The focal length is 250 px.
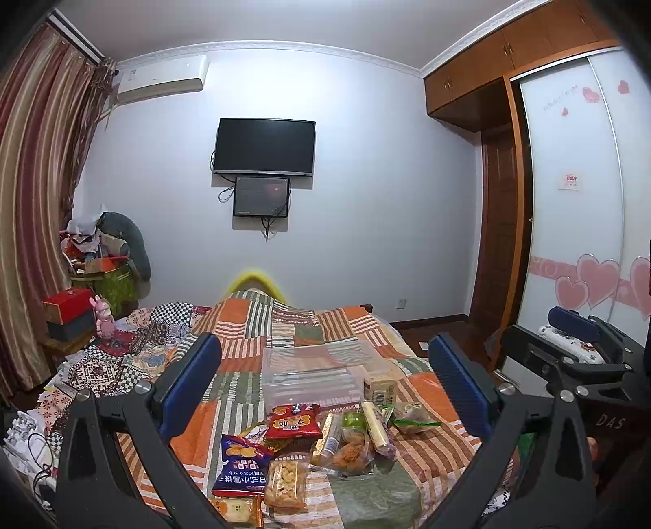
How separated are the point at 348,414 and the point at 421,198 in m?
2.005

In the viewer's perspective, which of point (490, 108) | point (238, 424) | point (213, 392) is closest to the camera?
point (238, 424)

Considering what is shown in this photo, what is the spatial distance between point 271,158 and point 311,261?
2.684ft

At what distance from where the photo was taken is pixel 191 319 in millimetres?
1094

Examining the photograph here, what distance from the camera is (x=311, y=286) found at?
1925 mm

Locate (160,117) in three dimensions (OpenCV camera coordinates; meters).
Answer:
(-1.324, -1.169, 1.410)

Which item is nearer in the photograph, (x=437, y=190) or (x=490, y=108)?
(x=490, y=108)

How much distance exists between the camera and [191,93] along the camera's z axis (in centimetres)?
143.3

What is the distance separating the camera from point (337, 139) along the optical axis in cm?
177.0

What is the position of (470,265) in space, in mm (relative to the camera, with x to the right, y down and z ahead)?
(1462, 18, 2262)

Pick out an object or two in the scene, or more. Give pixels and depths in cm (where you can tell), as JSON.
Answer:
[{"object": "blue bag", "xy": [241, 466], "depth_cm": 24.6}, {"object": "red chip bag", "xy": [292, 421], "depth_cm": 35.3}, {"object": "sliding wardrobe", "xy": [570, 204]}, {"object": "clear plastic bin", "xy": [312, 377]}, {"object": "TV", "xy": [265, 147], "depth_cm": 160.5}, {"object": "patchwork quilt", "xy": [285, 322]}]

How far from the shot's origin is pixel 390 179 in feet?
6.302

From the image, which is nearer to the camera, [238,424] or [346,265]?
[238,424]

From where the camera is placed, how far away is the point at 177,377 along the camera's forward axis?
0.234 ft

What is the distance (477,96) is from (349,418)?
210.2cm

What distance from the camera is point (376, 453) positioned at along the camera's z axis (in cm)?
28.5

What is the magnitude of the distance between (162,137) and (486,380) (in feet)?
7.125

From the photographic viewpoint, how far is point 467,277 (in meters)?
2.281
